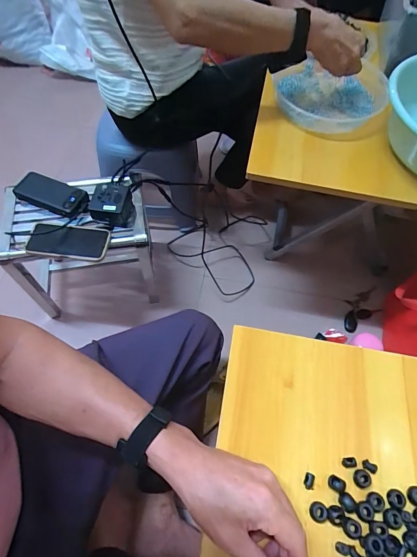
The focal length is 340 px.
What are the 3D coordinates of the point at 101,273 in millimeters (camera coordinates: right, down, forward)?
(-316, -16, 1001)

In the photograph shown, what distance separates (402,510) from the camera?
0.34 m

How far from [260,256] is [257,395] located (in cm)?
69.7

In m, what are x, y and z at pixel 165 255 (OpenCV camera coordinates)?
(-0.133, -0.072, 1.049)

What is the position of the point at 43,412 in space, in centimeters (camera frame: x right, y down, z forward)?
(-17.4, 14.1, 35.5)

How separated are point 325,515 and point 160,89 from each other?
0.75 metres

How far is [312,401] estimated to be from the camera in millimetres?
403

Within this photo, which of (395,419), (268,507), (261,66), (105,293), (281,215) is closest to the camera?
(268,507)

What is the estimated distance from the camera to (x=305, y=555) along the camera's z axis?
285 mm

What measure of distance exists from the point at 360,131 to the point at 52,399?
671 mm

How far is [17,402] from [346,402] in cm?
37.0

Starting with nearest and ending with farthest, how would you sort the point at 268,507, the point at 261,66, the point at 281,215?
the point at 268,507 < the point at 261,66 < the point at 281,215

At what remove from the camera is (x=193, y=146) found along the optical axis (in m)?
1.02

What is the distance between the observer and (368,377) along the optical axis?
16.34 inches

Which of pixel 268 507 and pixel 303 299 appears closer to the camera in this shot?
pixel 268 507

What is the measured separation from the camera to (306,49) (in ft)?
1.81

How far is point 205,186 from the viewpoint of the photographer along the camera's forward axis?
94.5 centimetres

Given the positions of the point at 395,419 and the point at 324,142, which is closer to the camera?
the point at 395,419

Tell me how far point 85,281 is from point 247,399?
728mm

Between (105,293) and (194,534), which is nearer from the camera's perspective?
(194,534)

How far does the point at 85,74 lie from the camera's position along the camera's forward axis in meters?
1.40

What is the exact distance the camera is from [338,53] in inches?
22.25

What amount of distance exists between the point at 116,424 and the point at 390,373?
1.079 feet
